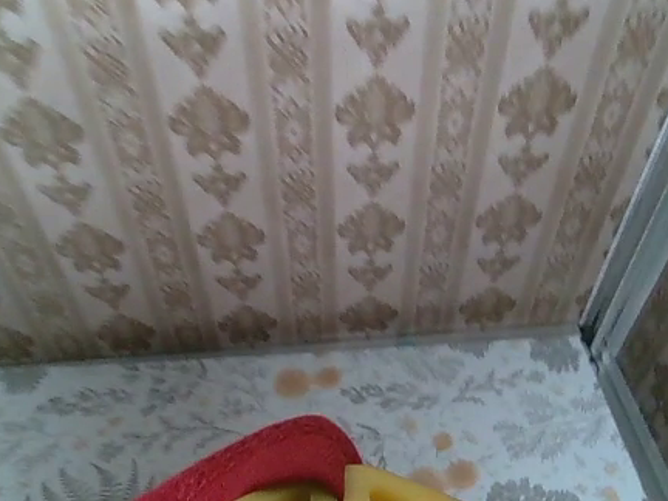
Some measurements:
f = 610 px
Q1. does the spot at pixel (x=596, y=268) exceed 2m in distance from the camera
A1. No.

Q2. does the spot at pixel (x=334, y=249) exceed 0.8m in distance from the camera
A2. No.

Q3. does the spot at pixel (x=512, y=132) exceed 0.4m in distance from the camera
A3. Yes.

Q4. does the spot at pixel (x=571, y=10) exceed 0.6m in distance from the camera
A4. No.

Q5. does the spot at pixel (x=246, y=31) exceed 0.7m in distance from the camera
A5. No.

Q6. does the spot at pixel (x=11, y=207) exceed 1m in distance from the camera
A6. No.

